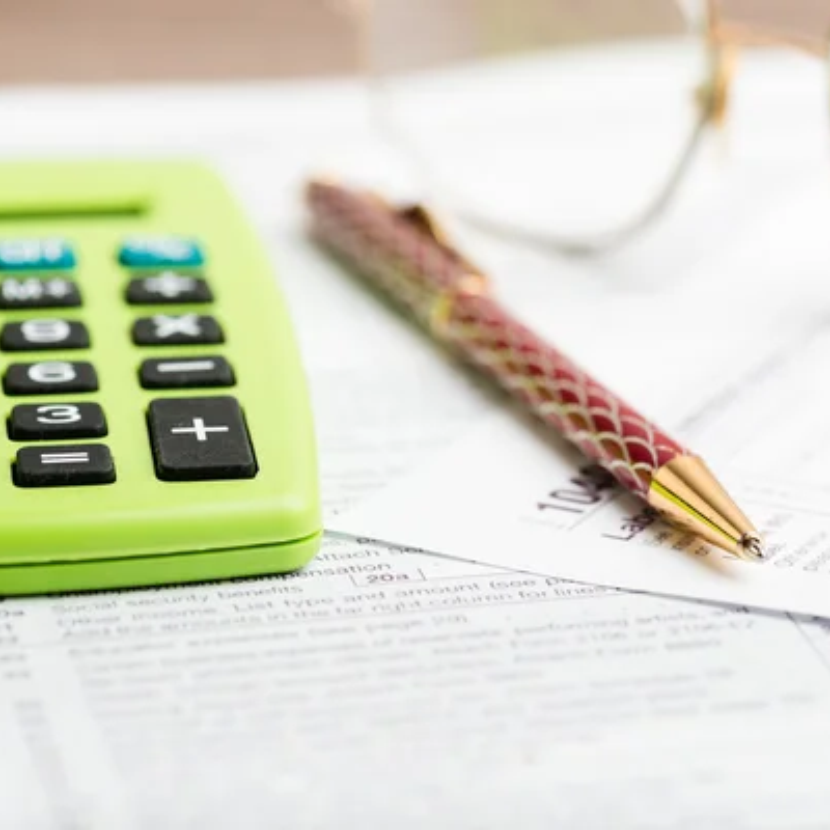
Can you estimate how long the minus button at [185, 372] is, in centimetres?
1.5 centimetres
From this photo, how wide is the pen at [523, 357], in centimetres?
1.0 centimetres
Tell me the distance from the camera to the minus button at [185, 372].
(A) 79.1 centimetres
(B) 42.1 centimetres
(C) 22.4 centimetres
B
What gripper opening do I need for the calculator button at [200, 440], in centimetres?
1.3 centimetres
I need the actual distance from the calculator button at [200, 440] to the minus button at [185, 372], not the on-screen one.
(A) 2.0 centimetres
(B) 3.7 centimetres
A
